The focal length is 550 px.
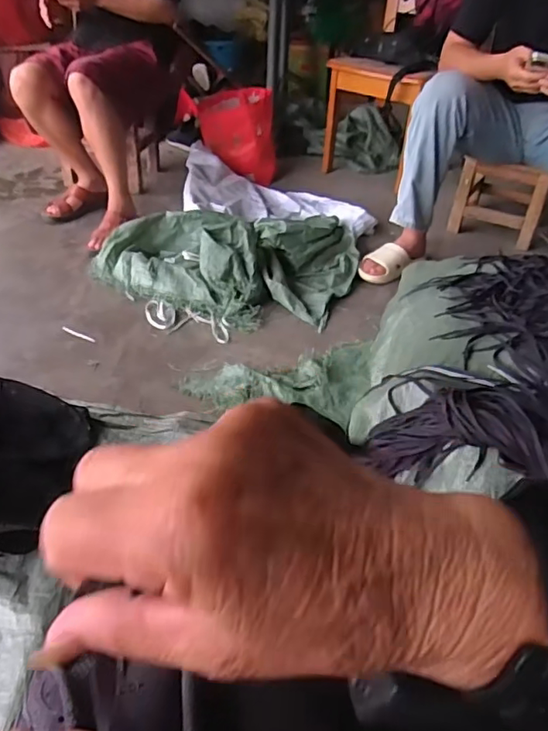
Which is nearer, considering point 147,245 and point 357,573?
point 357,573

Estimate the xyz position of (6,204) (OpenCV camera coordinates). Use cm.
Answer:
(-102.8, -62.0, 211.6)

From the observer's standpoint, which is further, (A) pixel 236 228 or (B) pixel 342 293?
(B) pixel 342 293

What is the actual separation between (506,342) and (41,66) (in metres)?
1.669

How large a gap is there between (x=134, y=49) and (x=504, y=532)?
1993mm

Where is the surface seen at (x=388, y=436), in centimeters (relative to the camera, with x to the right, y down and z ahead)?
(17.5, 10.8, 84.3)

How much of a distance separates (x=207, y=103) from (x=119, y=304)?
126.5cm

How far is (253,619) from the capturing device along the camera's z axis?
0.139 m

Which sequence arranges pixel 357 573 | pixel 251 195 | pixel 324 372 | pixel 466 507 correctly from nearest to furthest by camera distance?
pixel 357 573, pixel 466 507, pixel 324 372, pixel 251 195

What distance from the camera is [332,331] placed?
1.504m

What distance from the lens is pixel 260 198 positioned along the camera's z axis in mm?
2123

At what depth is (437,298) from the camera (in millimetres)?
1025

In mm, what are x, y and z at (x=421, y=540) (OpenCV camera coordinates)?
(41, 48, 152)

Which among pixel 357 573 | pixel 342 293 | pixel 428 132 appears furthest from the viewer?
pixel 342 293

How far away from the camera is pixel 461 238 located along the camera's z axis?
2.077 meters

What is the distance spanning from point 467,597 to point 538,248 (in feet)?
7.317

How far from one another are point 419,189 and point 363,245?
0.377 meters

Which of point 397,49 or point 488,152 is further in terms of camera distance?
point 397,49

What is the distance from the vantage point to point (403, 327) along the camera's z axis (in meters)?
1.056

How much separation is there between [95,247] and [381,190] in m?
1.319

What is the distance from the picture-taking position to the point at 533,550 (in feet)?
0.514

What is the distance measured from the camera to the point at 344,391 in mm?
1280

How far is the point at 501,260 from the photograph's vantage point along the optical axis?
1.091 meters
